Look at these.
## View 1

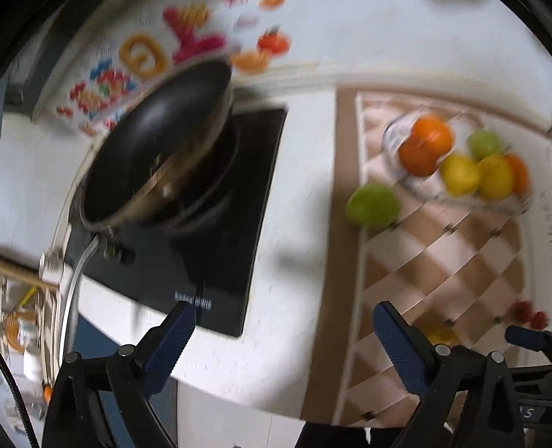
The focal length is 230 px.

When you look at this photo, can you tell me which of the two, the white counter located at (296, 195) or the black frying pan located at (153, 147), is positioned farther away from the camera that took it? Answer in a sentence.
It would be the black frying pan.
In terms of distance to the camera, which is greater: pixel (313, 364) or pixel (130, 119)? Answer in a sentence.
It's pixel (130, 119).
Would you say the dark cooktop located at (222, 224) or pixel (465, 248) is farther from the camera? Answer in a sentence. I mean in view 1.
The dark cooktop located at (222, 224), it's more distant.
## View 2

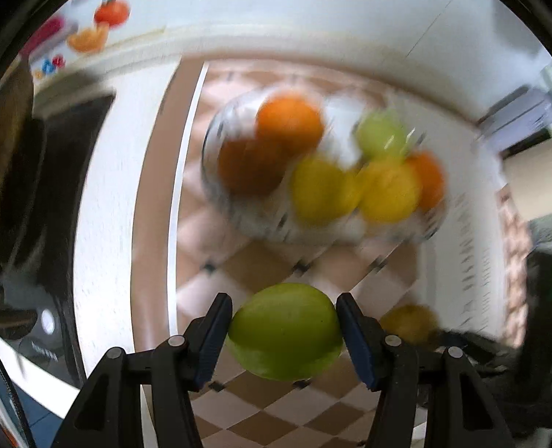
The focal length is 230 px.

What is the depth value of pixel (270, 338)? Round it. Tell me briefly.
Maybe 8cm.
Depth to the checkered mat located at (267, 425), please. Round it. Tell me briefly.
Looks like 16cm.
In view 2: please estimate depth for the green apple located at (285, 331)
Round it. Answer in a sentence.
It's 8cm away.
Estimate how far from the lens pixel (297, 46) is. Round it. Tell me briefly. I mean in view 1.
Close to 31cm.
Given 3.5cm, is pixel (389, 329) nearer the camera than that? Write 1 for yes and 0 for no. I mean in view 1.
0
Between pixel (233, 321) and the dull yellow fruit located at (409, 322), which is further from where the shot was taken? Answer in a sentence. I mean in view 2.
That would be the dull yellow fruit located at (409, 322).
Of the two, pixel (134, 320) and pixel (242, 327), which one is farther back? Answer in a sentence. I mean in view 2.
Pixel (134, 320), it's more distant.
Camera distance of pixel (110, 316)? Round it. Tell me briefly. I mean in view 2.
Looks like 17cm.
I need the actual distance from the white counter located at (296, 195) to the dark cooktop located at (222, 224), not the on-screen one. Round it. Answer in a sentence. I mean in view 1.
I'd say 11cm.
